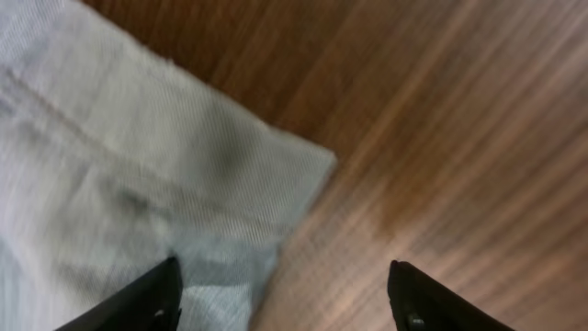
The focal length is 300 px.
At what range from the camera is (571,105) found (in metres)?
0.083

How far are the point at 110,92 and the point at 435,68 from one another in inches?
4.37

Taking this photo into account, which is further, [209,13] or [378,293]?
[378,293]

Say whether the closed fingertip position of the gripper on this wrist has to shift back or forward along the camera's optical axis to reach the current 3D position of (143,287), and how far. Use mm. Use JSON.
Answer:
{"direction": "back", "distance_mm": 23}

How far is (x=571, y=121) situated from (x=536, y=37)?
0.088 ft

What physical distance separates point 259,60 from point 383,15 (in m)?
0.039

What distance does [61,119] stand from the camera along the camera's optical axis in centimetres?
11.6

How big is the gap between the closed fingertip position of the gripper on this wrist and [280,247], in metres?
0.023

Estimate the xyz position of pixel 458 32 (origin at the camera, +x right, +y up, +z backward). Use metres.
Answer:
(0.047, 0.037, -0.082)

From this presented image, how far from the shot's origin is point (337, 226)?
10.9 cm

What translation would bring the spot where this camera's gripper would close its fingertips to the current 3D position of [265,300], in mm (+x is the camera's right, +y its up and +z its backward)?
(-11, -24, -33)

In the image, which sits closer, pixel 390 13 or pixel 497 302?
pixel 390 13

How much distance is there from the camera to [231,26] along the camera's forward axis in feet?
0.304

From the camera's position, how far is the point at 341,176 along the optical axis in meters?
0.103

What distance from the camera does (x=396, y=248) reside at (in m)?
0.108

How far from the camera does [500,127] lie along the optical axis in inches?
3.48

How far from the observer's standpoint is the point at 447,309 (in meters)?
0.062

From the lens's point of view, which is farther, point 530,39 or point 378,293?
point 378,293

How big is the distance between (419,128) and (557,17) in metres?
0.043

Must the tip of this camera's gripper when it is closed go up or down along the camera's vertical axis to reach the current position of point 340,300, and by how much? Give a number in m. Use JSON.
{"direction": "down", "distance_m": 0.020}

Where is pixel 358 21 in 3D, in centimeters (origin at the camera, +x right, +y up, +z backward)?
(2.0, 4.1, -8.6)

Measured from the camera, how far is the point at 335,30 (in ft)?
0.289

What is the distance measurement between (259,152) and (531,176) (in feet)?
0.286

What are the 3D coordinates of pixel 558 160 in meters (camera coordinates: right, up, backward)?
(0.080, 0.001, -0.089)
